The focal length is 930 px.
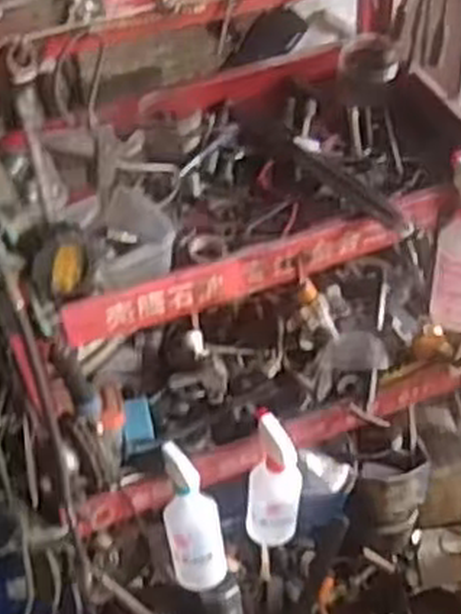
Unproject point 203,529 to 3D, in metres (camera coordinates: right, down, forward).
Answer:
(-0.036, 0.300, 1.236)

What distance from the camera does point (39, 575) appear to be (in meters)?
1.194

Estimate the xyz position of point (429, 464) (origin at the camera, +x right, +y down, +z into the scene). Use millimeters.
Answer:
(325, 257, 1496)

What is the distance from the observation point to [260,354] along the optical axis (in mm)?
1304

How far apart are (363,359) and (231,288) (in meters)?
0.316

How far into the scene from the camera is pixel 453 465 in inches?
59.56

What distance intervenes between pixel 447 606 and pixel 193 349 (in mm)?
592

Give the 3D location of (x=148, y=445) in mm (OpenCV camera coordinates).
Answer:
(-107, 182, 1211)

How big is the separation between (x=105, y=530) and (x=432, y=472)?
58.9cm

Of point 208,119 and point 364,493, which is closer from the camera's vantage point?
point 208,119

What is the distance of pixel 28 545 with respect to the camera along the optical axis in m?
1.110

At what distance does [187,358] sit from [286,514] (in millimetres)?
257

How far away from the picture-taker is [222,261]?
1.073 meters

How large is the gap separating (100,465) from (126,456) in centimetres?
15.3

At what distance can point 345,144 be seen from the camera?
1247mm

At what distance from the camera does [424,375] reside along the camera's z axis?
4.352 ft

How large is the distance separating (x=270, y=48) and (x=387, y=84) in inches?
6.56

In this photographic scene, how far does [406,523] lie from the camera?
1.507 meters

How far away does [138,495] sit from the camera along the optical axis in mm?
1208
